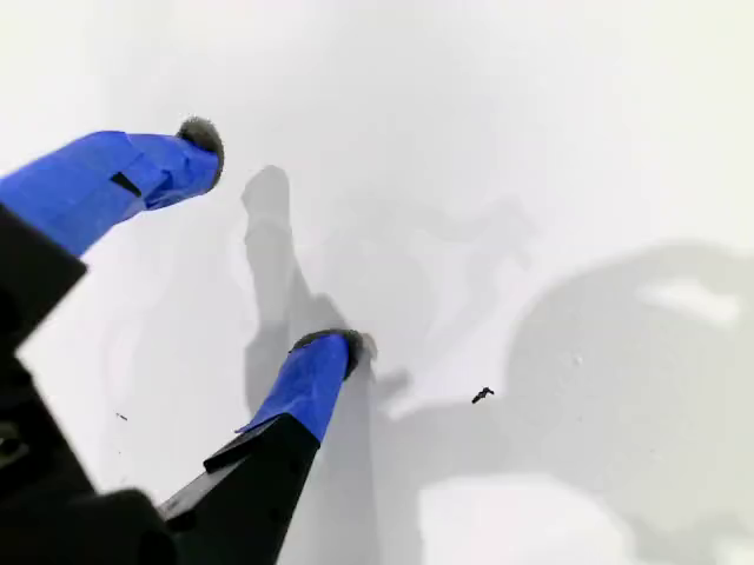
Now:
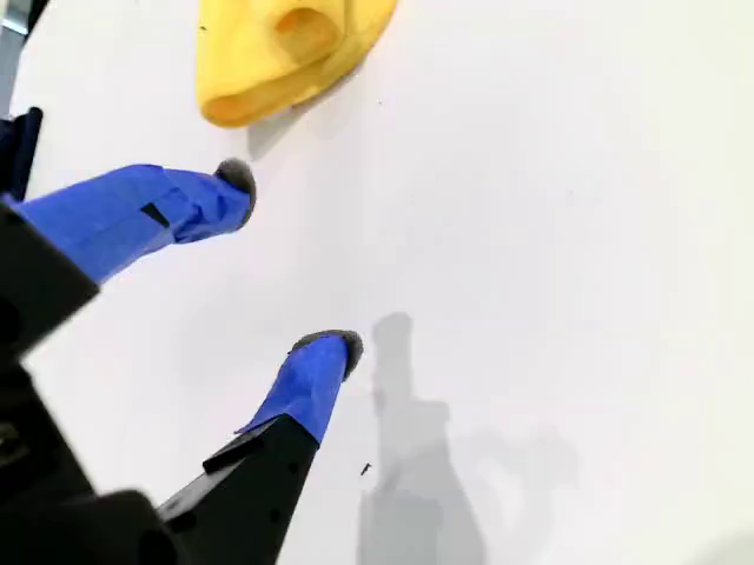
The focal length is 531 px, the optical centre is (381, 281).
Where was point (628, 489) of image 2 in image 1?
out of view
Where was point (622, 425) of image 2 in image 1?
out of view
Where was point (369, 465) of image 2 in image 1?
[479, 391]
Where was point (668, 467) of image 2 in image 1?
out of view
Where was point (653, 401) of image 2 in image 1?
out of view
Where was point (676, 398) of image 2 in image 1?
out of view
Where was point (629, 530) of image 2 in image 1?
out of view
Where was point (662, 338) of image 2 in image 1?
out of view
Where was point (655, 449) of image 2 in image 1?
out of view
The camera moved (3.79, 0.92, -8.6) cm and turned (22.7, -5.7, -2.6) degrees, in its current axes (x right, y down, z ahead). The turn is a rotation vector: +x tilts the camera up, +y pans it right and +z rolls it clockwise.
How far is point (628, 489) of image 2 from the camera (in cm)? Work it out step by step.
In image 1: out of view, so can't triangulate
Depth by eye ≈ 13.7 cm
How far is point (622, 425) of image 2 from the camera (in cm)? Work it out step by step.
In image 1: out of view, so can't triangulate
Depth by eye ≈ 14.1 cm
